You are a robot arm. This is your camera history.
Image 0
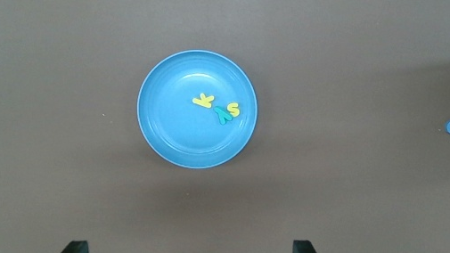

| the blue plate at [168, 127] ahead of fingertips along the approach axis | 17 in |
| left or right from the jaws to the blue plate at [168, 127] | left |
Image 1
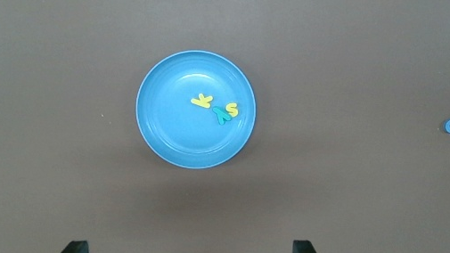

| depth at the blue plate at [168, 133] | 23 in |
